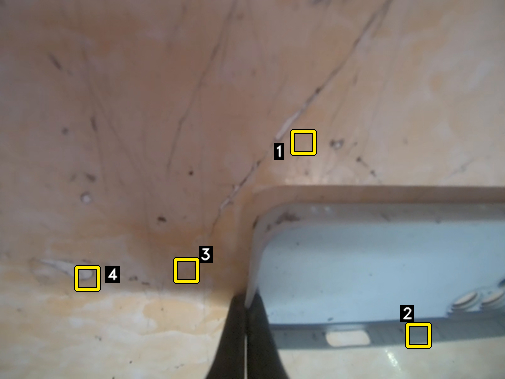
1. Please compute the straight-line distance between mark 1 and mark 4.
91 millimeters.
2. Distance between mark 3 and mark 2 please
132 millimeters.
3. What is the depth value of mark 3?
82 millimeters.
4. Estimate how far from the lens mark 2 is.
121 millimeters.
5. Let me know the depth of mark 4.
79 millimeters.
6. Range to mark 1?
61 millimeters.
